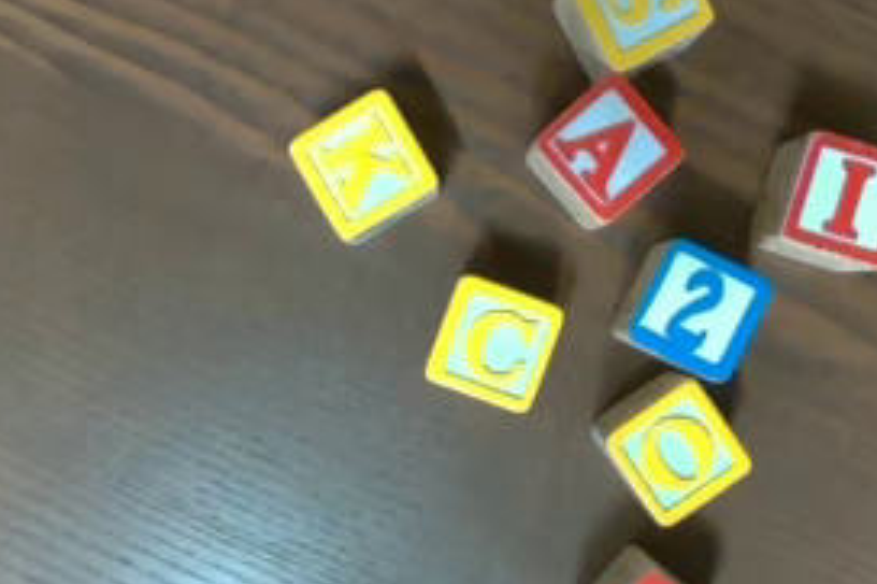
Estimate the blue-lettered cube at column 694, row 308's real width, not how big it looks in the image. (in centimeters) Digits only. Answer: 3
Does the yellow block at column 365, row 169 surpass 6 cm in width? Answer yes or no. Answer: no
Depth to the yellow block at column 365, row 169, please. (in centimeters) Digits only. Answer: 28
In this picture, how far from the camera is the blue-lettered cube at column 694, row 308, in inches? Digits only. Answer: 11
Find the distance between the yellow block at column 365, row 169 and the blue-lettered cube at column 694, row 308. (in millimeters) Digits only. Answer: 94
